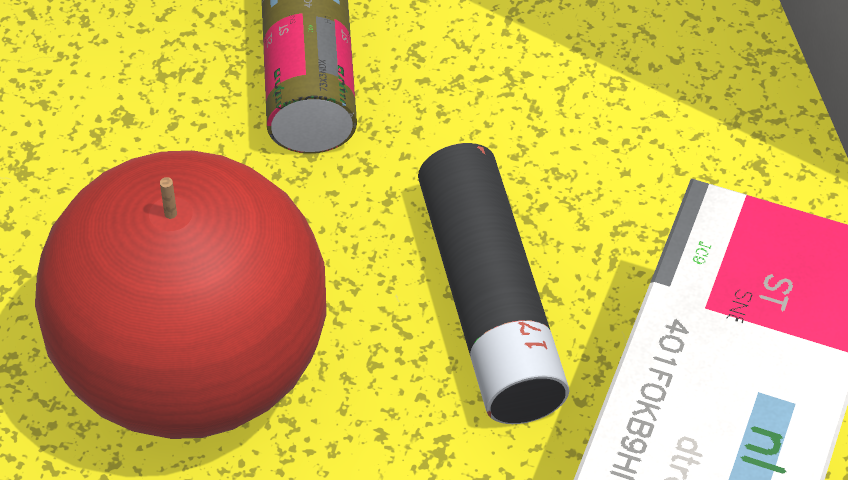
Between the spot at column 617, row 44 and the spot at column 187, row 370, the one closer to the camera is the spot at column 187, row 370.
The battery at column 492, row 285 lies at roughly 18.3 inches from the camera.
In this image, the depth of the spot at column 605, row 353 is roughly 18.7 inches.
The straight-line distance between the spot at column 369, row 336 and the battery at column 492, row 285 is 1.3 inches.
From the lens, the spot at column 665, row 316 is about 17.1 inches away.
